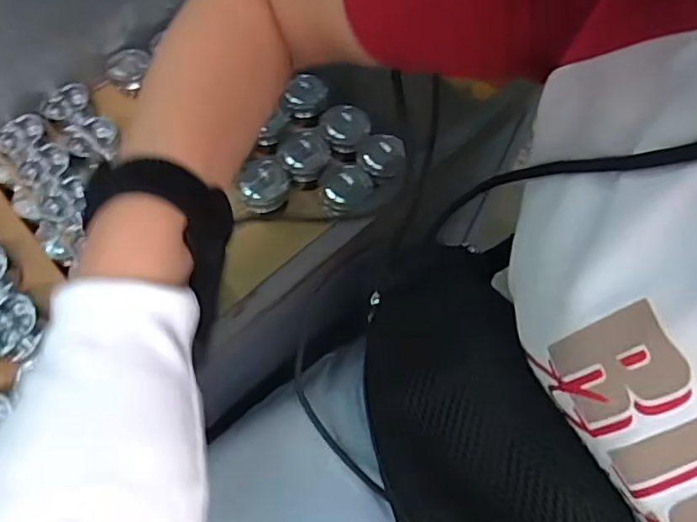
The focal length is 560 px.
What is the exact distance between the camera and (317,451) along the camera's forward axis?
427 mm

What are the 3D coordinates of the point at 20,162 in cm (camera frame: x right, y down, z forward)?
(-54.1, -16.1, 85.5)

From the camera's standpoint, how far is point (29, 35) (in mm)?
826

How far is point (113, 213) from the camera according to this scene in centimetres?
20.8

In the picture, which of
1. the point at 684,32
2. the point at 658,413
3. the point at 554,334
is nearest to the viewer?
the point at 684,32

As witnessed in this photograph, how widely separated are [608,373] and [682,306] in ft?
0.127

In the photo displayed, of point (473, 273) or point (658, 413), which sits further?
point (473, 273)

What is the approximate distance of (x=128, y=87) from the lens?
3.082 ft

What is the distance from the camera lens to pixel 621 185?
213 mm

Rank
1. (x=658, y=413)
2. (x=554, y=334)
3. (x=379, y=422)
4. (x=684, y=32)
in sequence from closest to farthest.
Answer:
(x=684, y=32) < (x=658, y=413) < (x=554, y=334) < (x=379, y=422)

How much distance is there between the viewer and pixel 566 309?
0.775 feet

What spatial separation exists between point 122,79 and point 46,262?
348 millimetres

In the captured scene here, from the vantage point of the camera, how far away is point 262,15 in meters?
0.279

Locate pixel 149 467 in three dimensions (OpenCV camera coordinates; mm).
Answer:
(-64, 65, 182)

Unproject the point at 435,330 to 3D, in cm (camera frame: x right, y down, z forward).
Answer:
(4.6, 3.6, 32.4)

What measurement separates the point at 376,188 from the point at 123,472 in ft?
2.294

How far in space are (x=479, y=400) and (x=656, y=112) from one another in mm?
153

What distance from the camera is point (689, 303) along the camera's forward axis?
0.194 meters

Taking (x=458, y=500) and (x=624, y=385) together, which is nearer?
(x=624, y=385)

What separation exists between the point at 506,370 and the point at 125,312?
19.0 cm

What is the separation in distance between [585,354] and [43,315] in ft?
2.426

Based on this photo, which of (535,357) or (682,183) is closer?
(682,183)

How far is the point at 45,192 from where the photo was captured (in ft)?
2.671
